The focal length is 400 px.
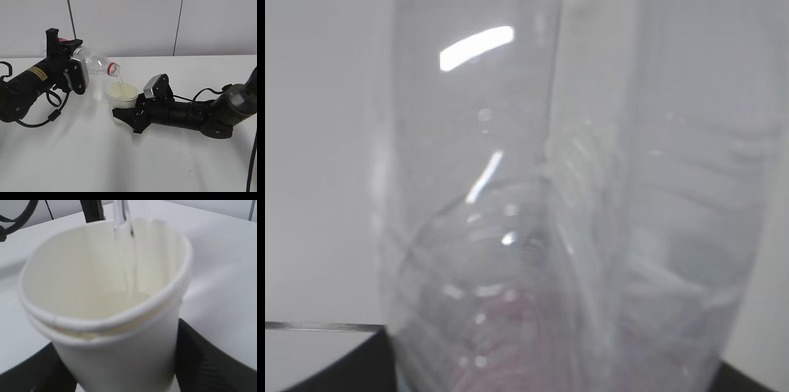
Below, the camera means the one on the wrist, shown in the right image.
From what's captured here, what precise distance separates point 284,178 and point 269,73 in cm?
9.7

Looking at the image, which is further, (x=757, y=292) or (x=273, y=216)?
(x=273, y=216)

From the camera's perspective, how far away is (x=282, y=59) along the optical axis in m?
0.362

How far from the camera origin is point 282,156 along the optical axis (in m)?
0.358

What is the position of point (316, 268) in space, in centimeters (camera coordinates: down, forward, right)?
(7.4, 34.8, -18.0)

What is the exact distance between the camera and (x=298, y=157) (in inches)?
14.06

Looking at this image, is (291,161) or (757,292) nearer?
(757,292)

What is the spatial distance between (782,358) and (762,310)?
0.034 metres

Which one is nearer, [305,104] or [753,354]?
[753,354]

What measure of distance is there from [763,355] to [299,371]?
1.194 ft

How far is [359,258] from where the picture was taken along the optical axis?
0.349 m

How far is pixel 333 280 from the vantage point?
1.141 feet

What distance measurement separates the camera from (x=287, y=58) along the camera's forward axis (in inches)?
14.25

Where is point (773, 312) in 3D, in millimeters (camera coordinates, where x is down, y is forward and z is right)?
(88, 276, 167)

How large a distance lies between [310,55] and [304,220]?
5.74 inches

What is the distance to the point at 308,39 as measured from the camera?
0.362m

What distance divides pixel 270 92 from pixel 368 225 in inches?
5.97

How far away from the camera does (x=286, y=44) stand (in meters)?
0.362

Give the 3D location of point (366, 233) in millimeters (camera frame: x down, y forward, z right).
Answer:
(43, 341, -135)

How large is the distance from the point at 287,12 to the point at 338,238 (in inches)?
8.12

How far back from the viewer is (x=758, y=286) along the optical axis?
0.298 m
